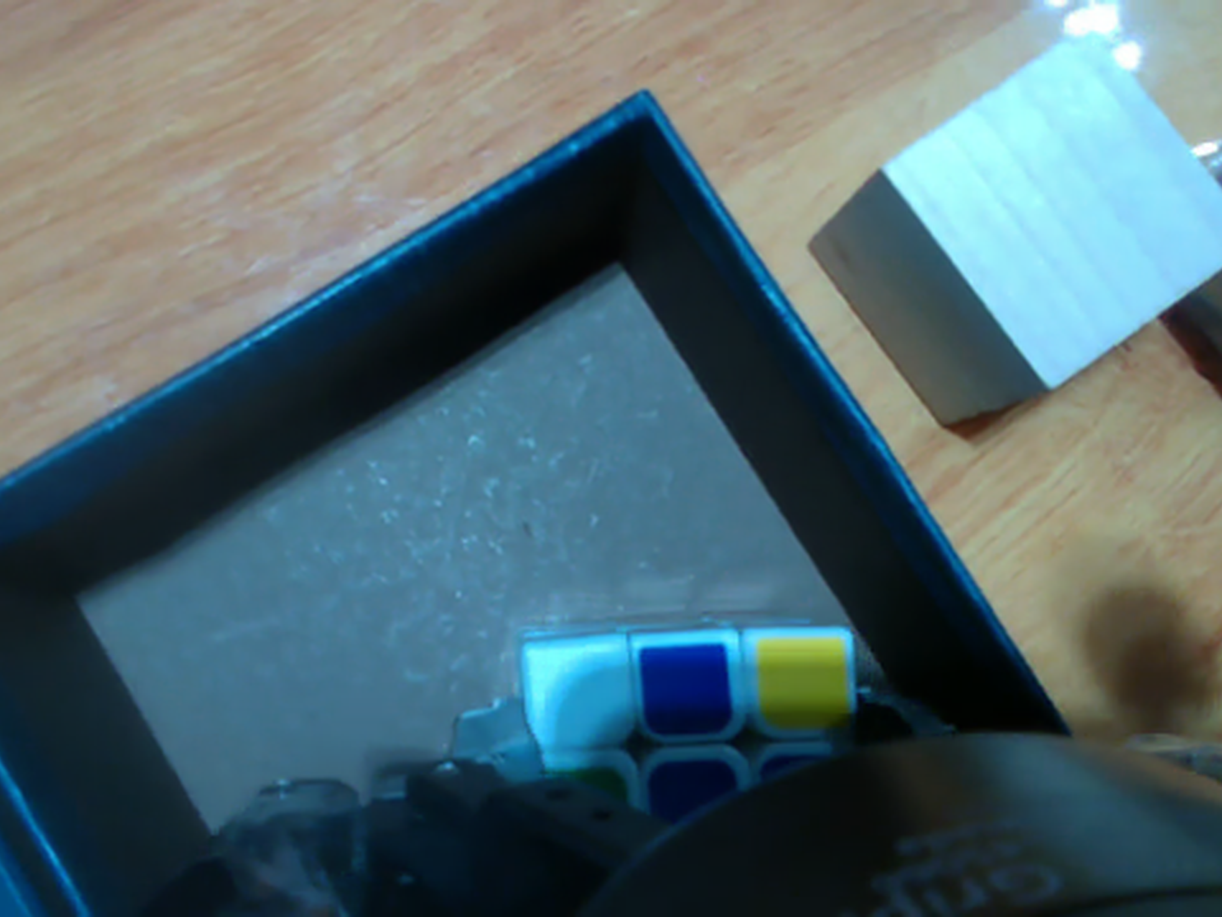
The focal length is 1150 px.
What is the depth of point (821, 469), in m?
0.21
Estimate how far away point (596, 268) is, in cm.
25.4
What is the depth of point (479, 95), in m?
0.26
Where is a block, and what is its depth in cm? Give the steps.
Location: (1050, 220)
Edge pixels: (947, 123), (1109, 348)
Apparent size = sqrt((1109 - 947)^2 + (348 - 123)^2) = 277 px
Real size: about 4.9 cm
Distance = focal length * real size / apparent size = 1150 * 4.9 / 277 = 20.3 cm
